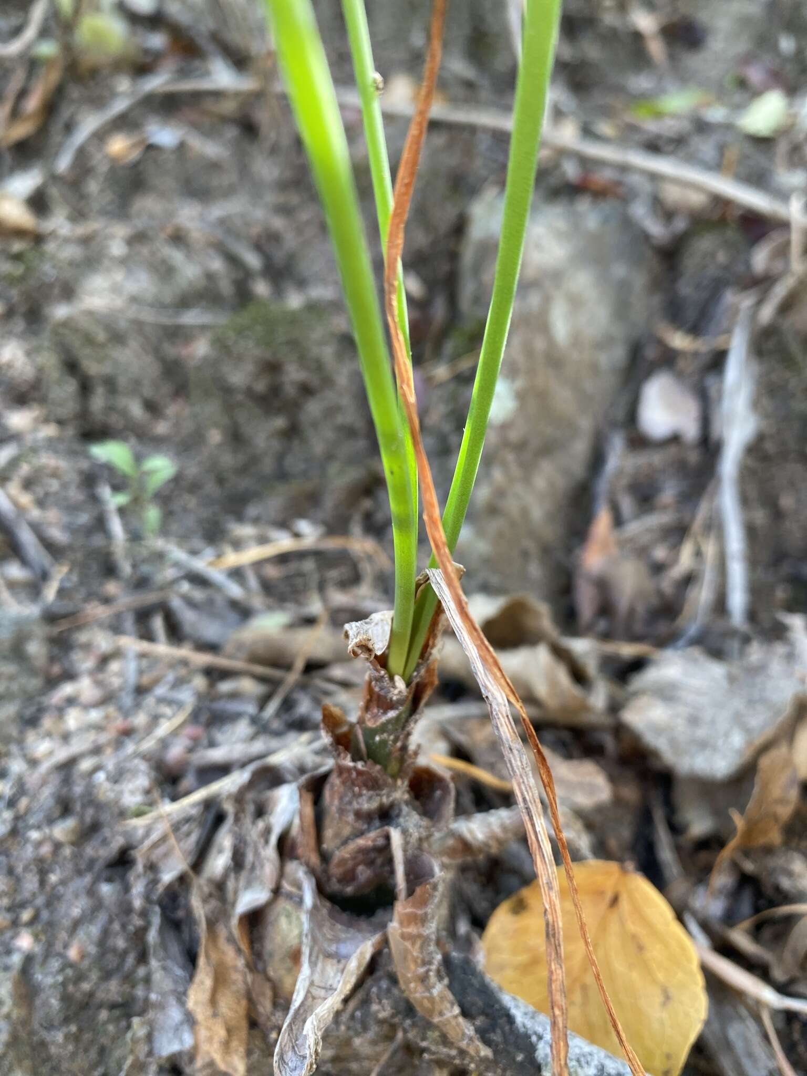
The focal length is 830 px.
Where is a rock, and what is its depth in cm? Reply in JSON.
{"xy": [551, 378], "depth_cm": 25.6}
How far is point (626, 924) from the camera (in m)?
0.16
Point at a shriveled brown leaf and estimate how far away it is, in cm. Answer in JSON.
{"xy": [426, 958], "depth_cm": 13.1}
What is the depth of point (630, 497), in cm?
25.8
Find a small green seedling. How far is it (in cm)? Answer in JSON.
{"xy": [137, 480], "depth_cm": 22.0}
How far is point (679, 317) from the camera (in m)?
0.28
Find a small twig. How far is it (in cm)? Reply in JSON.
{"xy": [463, 117], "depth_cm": 28.6}
